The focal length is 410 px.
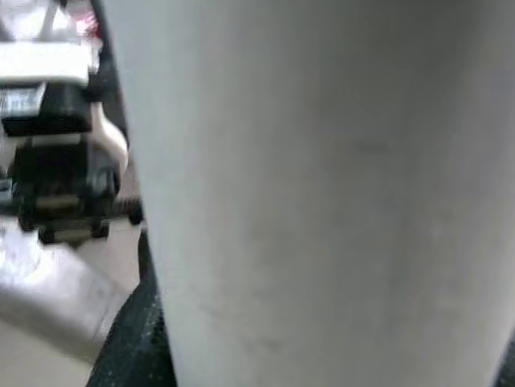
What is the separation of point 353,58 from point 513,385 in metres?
0.057

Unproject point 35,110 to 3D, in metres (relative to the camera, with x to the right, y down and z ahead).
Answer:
(-0.081, -0.030, 0.147)

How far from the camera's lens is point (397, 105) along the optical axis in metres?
0.044

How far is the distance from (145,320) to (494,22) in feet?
0.206

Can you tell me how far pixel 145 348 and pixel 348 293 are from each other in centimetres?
3.2

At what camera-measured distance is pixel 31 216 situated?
0.198m

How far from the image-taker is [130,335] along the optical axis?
0.065 meters

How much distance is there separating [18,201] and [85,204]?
0.097 ft

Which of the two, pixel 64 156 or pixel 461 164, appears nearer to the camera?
pixel 461 164

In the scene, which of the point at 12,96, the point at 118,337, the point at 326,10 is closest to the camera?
the point at 326,10

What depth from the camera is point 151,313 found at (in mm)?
68

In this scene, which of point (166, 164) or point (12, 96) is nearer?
point (166, 164)

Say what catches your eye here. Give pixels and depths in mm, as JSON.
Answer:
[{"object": "leg", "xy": [339, 192], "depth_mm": 48}]

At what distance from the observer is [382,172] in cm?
4.7

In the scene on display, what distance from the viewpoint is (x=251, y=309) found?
2.24 inches

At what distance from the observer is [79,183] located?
0.194 metres

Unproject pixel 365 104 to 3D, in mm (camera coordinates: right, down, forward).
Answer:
(12, -10, 44)

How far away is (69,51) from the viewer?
148 millimetres
